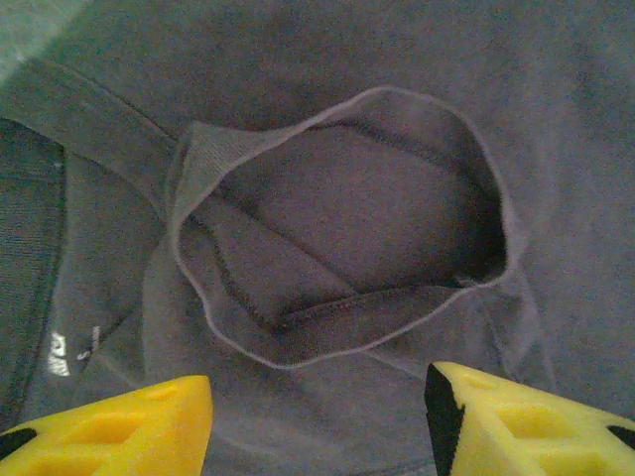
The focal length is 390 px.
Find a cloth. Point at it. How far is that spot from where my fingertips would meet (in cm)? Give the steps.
Where the fingertips would meet: pixel (317, 383), depth ≈ 9.4 cm
Cloth: pixel (296, 232), depth ≈ 16.9 cm
Ahead = object depth - fingertip depth = 16.9 - 9.4 = 7.5 cm
Right of the fingertips ≈ -0.8 cm
Down from the fingertips ≈ -3.7 cm
Straight-line distance = sqrt(ahead^2 + right^2 + down^2) = sqrt(7.5^2 + (-0.8)^2 + (-3.7)^2) = 8.4 cm
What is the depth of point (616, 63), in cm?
16.4
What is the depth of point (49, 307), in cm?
16.9
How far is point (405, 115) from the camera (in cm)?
16.3
